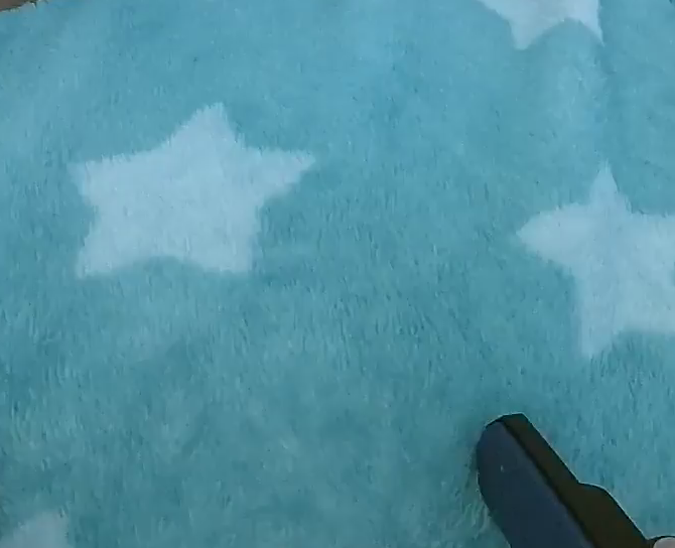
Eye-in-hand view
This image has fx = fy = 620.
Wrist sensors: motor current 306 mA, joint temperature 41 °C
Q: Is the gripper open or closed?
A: Can't tell from this view
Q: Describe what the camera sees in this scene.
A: A soft, fuzzy turquoise fabric with pale star shapes fills almost the whole view. A dark, elongated object, which looks like part of a gripper, reaches in from the bottom right. No other separate objects stand out clearly.
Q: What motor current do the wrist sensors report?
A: 306 mA
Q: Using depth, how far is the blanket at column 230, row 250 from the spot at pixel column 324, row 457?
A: A string stretched from the blanket at column 230, row 250 to the spot at pixel column 324, row 457 would measure 4.6 cm.
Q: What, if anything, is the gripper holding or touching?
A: It doesn't appear to be holding anything, and it's unclear whether the dark part is touching the fabric.
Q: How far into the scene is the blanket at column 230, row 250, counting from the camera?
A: Looking through the camera, the blanket at column 230, row 250 is about 12.1 cm away.
